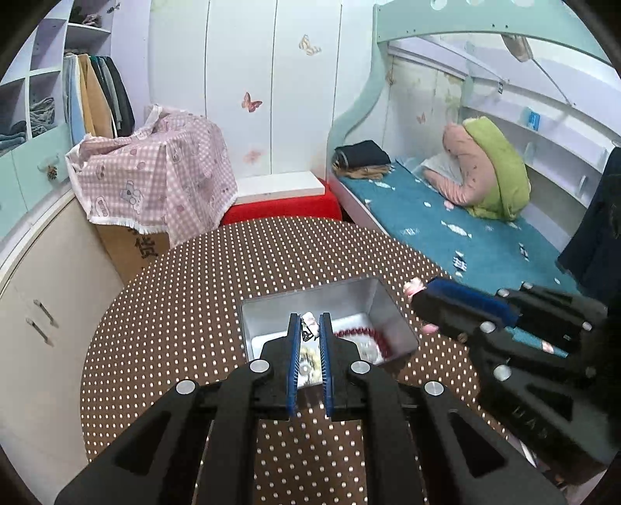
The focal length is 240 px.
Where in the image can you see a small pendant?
(308, 328)

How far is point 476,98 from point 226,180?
199.8cm

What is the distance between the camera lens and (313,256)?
0.38 meters

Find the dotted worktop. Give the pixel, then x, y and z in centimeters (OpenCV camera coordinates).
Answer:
[174, 310], at (-18.7, 6.9, 28.6)

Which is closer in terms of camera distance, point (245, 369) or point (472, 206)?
point (245, 369)

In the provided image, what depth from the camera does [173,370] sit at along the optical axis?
0.22m

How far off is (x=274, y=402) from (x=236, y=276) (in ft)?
0.95

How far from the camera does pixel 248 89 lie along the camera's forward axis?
3.730 ft

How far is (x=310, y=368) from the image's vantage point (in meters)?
0.23

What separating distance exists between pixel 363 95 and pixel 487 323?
5.469ft

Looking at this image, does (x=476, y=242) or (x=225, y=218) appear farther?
(x=225, y=218)

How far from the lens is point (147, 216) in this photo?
0.69 m

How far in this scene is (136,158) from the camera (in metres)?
0.59

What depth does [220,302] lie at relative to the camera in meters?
0.30

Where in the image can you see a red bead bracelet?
(365, 335)

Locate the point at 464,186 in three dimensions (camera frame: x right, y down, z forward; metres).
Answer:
(0.886, -0.429, 1.139)

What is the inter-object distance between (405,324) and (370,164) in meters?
1.36

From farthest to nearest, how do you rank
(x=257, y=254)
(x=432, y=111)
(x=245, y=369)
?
(x=432, y=111)
(x=257, y=254)
(x=245, y=369)

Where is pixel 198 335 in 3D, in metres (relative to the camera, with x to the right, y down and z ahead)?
(-0.138, 0.091, 0.261)

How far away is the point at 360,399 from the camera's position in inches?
2.68
